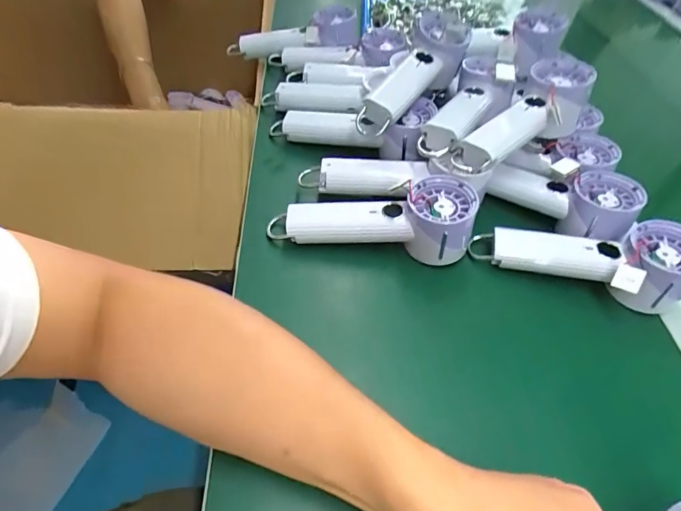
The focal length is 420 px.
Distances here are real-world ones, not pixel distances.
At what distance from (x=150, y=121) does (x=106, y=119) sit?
0.071m

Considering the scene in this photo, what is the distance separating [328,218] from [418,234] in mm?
85

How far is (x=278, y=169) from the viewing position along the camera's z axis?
479mm

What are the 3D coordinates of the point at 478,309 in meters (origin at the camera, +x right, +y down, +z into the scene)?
(0.144, 0.056, 0.435)

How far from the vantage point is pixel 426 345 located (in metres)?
0.465

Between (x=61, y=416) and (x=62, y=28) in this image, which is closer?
(x=62, y=28)

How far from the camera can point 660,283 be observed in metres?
0.349

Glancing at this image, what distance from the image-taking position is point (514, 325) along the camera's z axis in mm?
434

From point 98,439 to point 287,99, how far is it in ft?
3.110

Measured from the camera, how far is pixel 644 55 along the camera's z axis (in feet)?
3.142

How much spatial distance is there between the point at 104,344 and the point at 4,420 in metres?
0.964

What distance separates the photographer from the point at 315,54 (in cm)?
57.9

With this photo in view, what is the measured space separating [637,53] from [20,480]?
1.719m

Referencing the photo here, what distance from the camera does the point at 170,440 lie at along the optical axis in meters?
1.017

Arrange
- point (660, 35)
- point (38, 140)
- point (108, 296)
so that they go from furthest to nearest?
point (660, 35) > point (38, 140) > point (108, 296)

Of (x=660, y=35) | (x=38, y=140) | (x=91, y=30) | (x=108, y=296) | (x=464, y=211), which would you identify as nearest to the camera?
(x=108, y=296)

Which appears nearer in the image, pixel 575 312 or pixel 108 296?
pixel 108 296

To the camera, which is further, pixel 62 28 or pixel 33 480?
pixel 33 480

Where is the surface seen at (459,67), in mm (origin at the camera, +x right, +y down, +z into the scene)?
(139, -219, 486)

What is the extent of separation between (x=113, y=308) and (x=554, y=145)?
0.448 m

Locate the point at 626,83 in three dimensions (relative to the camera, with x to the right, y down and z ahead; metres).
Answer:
(0.684, -0.413, 0.998)

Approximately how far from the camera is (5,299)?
0.214 m

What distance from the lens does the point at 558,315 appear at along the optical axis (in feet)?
1.368
